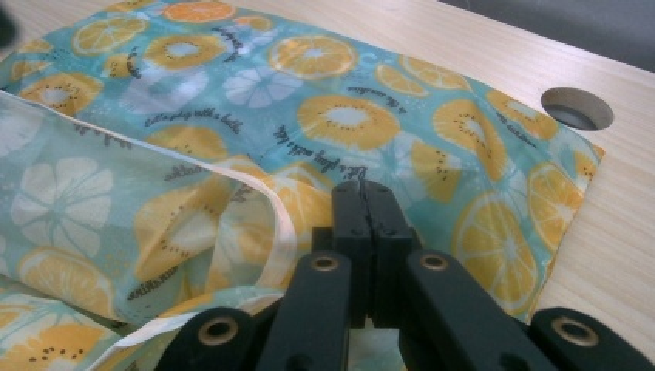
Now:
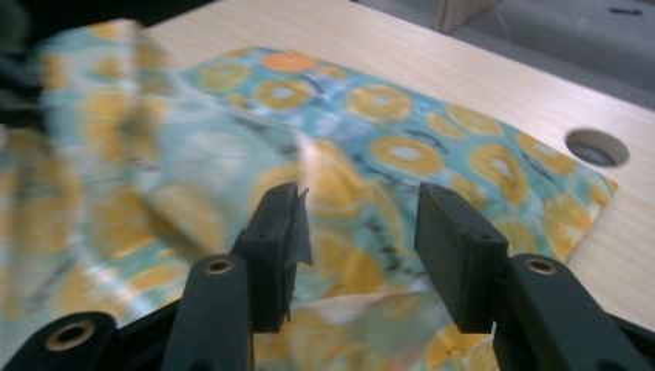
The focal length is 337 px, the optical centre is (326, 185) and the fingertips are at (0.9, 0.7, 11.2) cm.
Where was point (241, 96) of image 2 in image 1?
[127, 56]
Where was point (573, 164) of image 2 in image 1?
[556, 127]
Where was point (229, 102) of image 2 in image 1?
[108, 66]
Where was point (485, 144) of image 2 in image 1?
[453, 101]
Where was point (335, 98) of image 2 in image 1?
[256, 51]
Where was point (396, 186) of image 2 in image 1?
[331, 169]
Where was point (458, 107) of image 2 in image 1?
[414, 59]
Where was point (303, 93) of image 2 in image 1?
[213, 48]
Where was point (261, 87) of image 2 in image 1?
[157, 44]
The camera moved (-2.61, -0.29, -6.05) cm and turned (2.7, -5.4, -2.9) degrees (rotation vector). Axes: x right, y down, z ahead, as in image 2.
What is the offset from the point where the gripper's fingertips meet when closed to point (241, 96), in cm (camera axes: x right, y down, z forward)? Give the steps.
In image 1: (127, 56)
Lens distortion: small
Corrected for the turn = (127, 56) rotated by (-2.7, 5.4, 2.9) degrees = (176, 71)
Parallax in x = 176 - 241 = -65 px
Pixels from centre = 176 - 326 = -150 px
Depth = (focal length × move right - pixels from centre × move ahead) / parallax = (337 × (-2.61) - (-150) × (-6.05)) / (-65) = (-879.57 - 907.5) / (-65) = -1787.07 / (-65) = 27.5 cm
Right of the camera = (x - centre x) × depth / focal length = (241 - 326) × 27.5 / 337 = -6.9 cm
Down from the camera = (y - centre y) × depth / focal length = (96 - 185) × 27.5 / 337 = -7.3 cm
Offset = (right, down, depth) - fingertips = (-6.9, -7.3, 27.5) - (0.9, 0.7, 11.2) = (-7.8, -8.0, 16.3) cm
Between the fingers? no
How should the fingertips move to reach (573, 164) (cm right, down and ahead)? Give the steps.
In image 1: (556, 127)
Lens distortion: small
Corrected for the turn = (556, 127) rotated by (-2.7, 5.4, 2.9) degrees = (607, 153)
Parallax in x = 607 - 573 = 34 px
Pixels from centre = 607 - 326 = 281 px
Depth = (focal length × move right - pixels from centre × move ahead) / parallax = (337 × (-2.61) - 281 × (-6.05)) / 34 = (-879.57 - (-1700.05)) / 34 = 820.48 / 34 = 24.1 cm
Right of the camera ≈ 17.9 cm
Down from the camera ≈ -1.5 cm
Offset = (right, down, depth) - fingertips = (17.9, -1.5, 24.1) - (0.9, 0.7, 11.2) = (17.0, -2.2, 12.9) cm
Between the fingers? no
